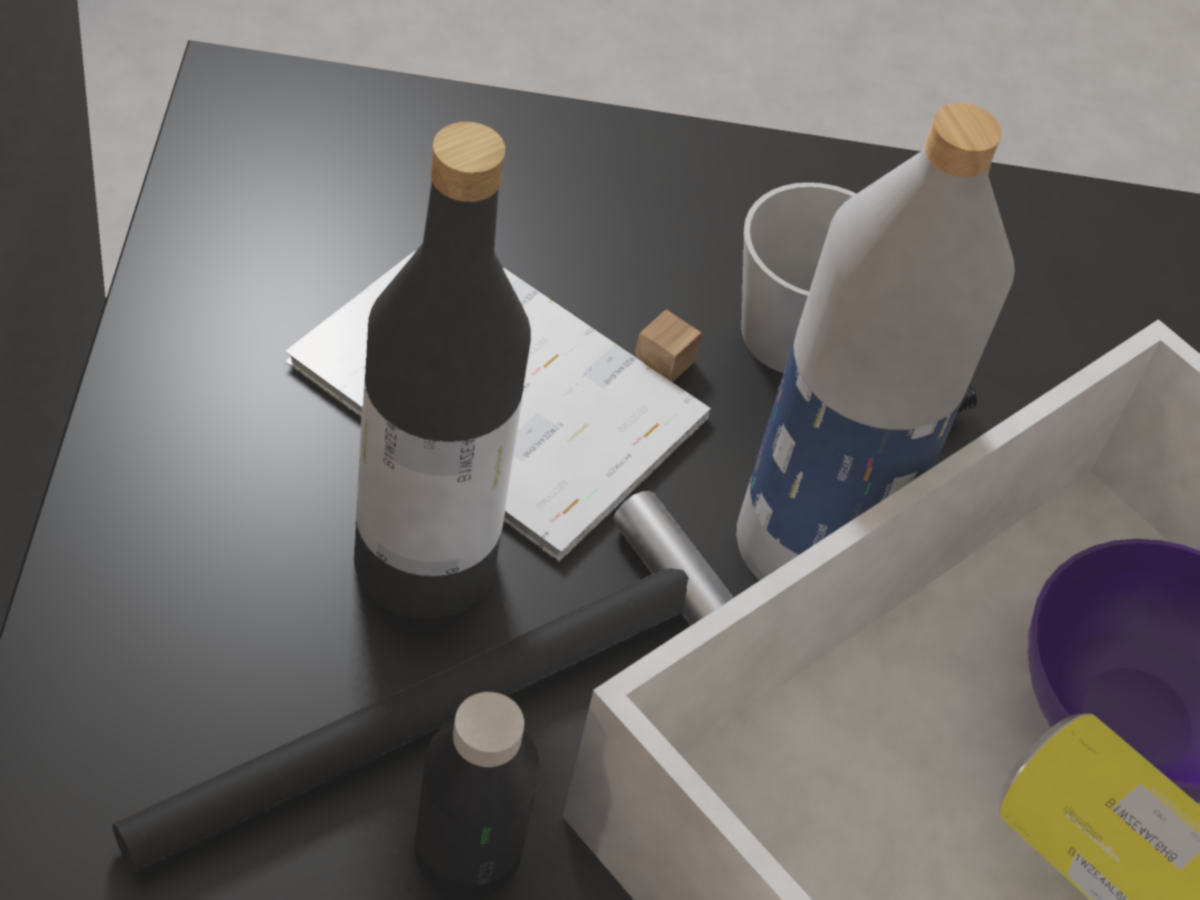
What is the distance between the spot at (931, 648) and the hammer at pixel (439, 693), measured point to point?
0.270 meters
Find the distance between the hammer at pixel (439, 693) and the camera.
0.986 meters
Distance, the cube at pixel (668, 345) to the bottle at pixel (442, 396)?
0.273 meters
